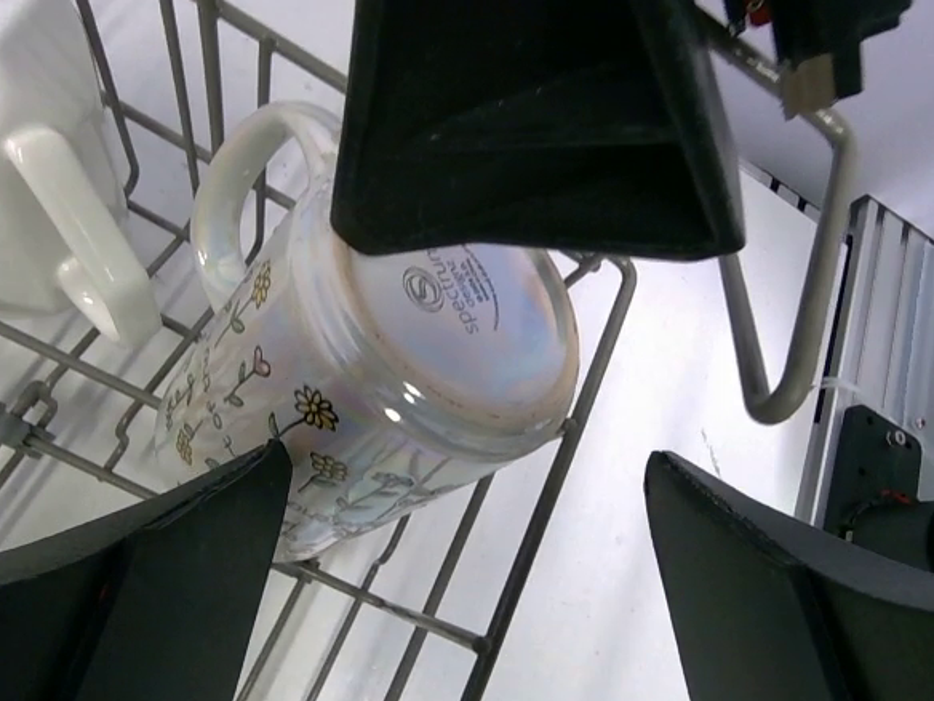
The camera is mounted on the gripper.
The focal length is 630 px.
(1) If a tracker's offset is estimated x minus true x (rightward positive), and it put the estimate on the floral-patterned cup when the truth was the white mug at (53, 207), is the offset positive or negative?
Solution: positive
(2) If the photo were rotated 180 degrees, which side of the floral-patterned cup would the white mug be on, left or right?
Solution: right
